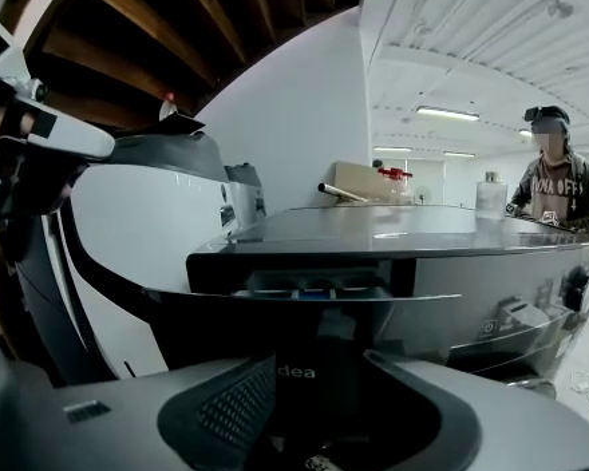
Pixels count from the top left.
Say how much deeper point (236, 167) sits than point (459, 363).
99.1 cm
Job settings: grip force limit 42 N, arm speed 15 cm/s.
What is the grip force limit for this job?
The grip force limit is 42 N.
Depth estimate for point (404, 163), please.
542.1 cm
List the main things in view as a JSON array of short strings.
["gripper jaws", "dark glossy appliance", "white machine", "clear bottle", "person", "red object", "ceiling lights", "wooden stairs or beams"]
I'd like the distance from the camera to the point seen at (305, 280).
13.3 cm
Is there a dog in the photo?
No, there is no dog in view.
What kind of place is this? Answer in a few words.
A white indoor room with appliances
Can you tell how far the machine seen at (479, 307) is from the camera?
12.7 cm
